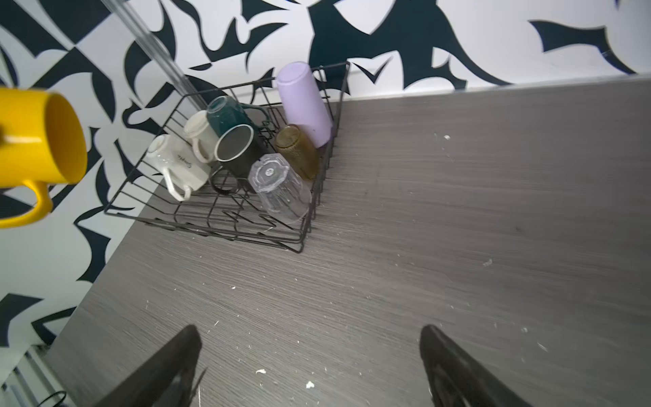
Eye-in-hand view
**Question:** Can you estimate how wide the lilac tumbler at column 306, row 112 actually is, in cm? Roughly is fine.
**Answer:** Roughly 7 cm

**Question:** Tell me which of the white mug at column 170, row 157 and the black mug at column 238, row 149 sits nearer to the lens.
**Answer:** The black mug

